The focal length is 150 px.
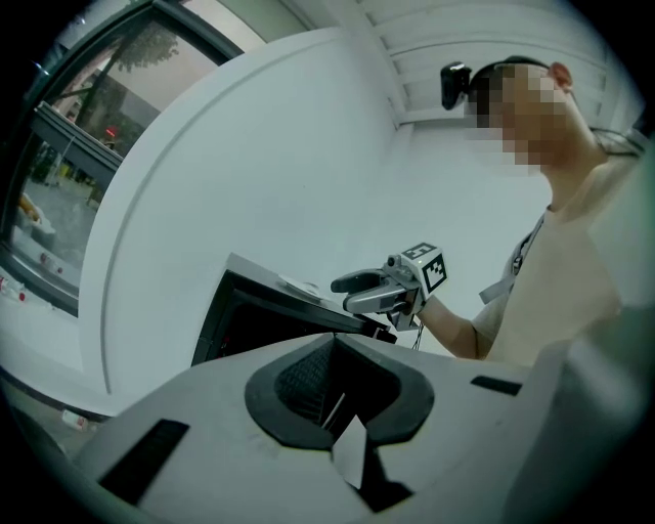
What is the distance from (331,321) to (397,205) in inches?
34.39

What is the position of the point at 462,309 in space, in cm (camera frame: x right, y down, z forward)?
(60.0, 23.0, 56.0)

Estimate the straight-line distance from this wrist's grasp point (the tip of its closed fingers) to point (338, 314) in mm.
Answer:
210

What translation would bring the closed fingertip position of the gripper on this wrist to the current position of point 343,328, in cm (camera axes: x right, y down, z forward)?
(2.1, 9.9, 21.4)

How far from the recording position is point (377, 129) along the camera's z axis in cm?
92.7

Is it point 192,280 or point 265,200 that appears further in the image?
point 265,200

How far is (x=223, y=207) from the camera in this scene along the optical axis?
1.414 feet

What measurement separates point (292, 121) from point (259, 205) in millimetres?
391

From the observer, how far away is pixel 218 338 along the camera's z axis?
0.594 ft

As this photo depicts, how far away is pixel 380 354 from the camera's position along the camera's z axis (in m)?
0.07

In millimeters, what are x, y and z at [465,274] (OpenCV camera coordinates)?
(649, 75, 604)

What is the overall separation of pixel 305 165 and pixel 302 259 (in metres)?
0.42

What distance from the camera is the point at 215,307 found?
0.18 m

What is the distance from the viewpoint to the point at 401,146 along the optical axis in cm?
104.2

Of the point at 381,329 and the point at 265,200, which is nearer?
the point at 381,329

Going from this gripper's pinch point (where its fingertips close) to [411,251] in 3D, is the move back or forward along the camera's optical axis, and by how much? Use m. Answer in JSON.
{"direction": "forward", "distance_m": 0.146}

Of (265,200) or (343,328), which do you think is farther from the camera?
(265,200)

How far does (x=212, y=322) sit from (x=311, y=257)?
57.1cm

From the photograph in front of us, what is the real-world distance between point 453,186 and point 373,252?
68.4cm

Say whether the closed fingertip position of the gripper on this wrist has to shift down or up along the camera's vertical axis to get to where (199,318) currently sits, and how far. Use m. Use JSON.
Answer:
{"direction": "down", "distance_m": 0.149}

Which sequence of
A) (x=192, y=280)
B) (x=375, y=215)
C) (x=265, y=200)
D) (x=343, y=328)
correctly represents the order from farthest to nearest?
(x=375, y=215) > (x=265, y=200) > (x=192, y=280) > (x=343, y=328)

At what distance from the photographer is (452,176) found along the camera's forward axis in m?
0.79

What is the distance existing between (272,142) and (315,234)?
17.05 inches

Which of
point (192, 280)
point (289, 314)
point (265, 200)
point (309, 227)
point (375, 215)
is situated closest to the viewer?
point (289, 314)

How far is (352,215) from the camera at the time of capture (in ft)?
2.95

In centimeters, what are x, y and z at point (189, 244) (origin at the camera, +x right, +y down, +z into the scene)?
(-43.4, -4.7, 38.0)

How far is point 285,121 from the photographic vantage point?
0.48m
